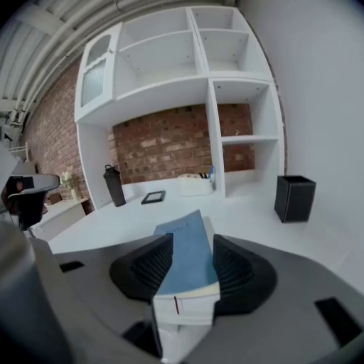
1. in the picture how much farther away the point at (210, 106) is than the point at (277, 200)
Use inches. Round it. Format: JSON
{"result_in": 5}
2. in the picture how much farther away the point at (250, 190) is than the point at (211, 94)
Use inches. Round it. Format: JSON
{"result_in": 6}
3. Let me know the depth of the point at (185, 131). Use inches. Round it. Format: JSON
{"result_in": 25}
